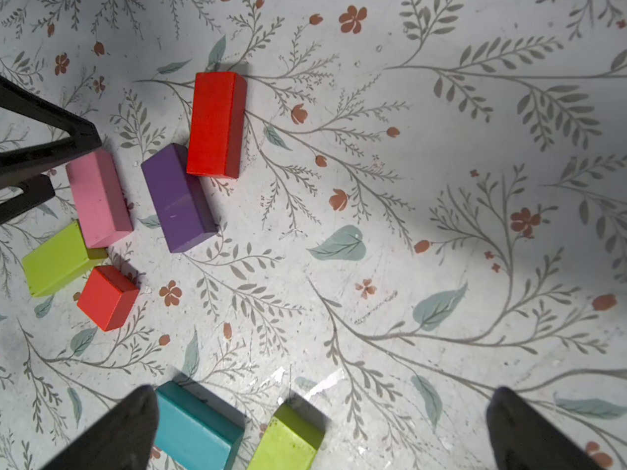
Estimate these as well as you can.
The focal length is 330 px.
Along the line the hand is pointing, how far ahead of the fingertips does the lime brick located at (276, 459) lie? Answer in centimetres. Approx. 4.5 centimetres.
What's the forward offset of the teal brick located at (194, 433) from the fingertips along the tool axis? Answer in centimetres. Approx. 6.0 centimetres.
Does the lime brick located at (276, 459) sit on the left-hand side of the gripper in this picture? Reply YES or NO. YES.
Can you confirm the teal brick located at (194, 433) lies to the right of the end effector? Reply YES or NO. NO.
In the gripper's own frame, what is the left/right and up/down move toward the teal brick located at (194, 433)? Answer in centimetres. 7.8 centimetres to the left, 10.8 centimetres down.
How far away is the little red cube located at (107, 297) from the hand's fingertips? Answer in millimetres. Approx. 193 millimetres.
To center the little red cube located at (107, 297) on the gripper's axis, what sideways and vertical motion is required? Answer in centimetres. 14.6 centimetres to the left, 5.7 centimetres down.
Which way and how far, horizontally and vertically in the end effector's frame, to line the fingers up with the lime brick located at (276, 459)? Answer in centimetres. 2.8 centimetres to the left, 10.6 centimetres down.
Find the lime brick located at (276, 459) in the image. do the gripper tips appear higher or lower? Higher.
